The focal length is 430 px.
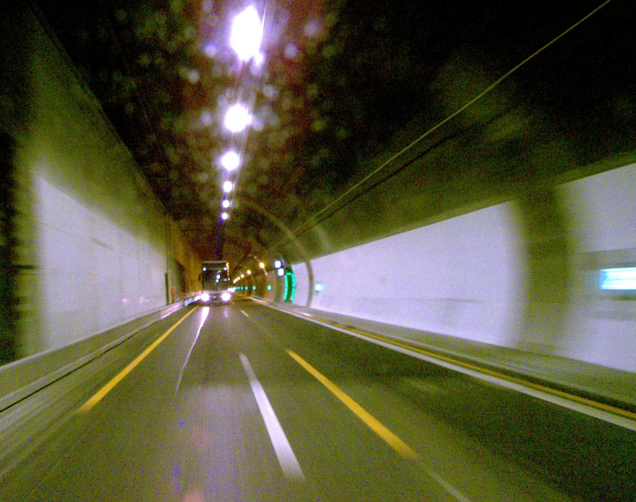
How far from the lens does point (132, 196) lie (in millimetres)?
18811

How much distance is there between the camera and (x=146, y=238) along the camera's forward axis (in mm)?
22420

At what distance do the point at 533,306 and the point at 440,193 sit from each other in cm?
356

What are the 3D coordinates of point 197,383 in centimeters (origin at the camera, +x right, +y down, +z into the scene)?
(-213, 230, 703)

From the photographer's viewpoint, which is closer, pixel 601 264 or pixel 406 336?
pixel 601 264

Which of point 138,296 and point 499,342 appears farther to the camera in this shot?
point 138,296

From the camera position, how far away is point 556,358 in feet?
28.4

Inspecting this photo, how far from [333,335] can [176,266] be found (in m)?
27.3

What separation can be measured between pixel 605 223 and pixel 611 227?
0.12 metres

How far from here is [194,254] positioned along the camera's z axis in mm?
64272

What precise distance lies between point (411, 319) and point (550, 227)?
5788 mm

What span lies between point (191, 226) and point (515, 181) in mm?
37903

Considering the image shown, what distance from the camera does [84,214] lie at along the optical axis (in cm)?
1137

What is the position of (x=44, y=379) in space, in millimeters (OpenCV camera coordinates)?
(-4391, 2032, 5921)

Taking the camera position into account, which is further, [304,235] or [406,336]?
[304,235]

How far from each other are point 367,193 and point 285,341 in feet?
18.7

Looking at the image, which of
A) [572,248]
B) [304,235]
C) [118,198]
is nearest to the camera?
[572,248]

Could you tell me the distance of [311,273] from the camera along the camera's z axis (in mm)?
28377

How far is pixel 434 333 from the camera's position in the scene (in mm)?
12655

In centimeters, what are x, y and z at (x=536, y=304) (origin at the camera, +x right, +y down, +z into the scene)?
(395, 109, 949)

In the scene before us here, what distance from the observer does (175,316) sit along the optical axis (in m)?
23.1

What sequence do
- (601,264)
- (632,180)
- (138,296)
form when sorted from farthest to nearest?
(138,296), (601,264), (632,180)

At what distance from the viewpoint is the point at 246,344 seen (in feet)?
39.9
